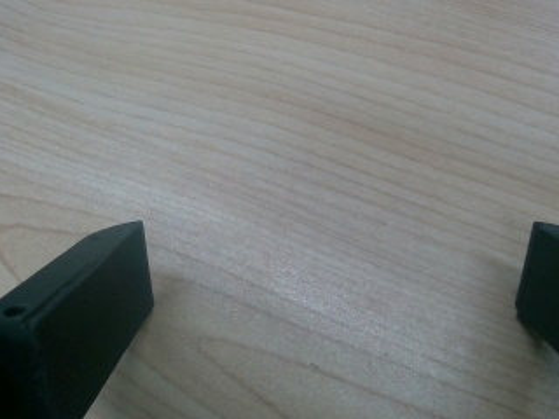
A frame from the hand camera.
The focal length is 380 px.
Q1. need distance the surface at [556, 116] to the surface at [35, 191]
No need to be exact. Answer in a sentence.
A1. Measured in 3D, the distance from the surface at [556, 116] to the surface at [35, 191] is 17cm.

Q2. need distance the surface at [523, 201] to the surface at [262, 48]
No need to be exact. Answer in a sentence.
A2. Measured in 3D, the distance from the surface at [523, 201] to the surface at [262, 48] is 10cm.

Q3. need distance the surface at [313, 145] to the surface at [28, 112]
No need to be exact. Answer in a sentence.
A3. Measured in 3D, the distance from the surface at [313, 145] to the surface at [28, 112] is 10cm.

